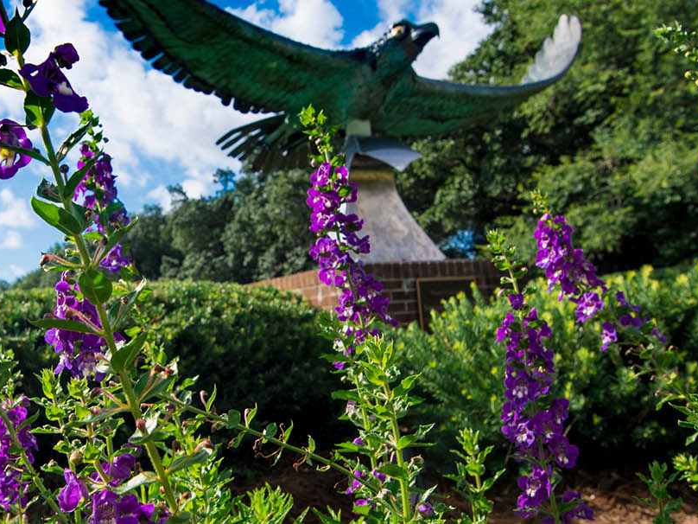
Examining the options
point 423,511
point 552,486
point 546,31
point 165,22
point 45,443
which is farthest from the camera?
point 546,31

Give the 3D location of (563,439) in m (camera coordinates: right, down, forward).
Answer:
(0.57, 0.49, 2.17)

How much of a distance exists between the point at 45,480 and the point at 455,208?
1412 centimetres

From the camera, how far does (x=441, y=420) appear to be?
156 inches

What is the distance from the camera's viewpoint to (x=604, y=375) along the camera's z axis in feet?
13.4

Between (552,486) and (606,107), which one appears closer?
(552,486)

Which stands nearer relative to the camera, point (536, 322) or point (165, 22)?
point (536, 322)

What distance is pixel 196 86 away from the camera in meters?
6.29

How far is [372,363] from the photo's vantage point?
5.08 feet

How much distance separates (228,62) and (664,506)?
5.05m

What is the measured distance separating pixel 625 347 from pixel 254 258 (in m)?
17.4

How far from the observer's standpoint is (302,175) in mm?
18245

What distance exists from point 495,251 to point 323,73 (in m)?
4.88

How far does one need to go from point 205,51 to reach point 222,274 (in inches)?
643

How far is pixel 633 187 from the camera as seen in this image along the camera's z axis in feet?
46.1

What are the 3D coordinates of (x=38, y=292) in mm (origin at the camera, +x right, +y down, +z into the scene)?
(-1803, 179, 4002)

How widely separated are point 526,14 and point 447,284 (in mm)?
11535

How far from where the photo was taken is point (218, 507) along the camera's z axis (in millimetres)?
1459

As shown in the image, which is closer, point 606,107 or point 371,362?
point 371,362

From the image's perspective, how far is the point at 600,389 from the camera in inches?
157

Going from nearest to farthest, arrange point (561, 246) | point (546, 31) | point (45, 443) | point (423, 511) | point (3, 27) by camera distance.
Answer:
1. point (3, 27)
2. point (423, 511)
3. point (561, 246)
4. point (45, 443)
5. point (546, 31)

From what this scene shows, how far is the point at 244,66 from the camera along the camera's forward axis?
253 inches

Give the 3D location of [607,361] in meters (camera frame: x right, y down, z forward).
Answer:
(1.31, 0.52, 4.17)
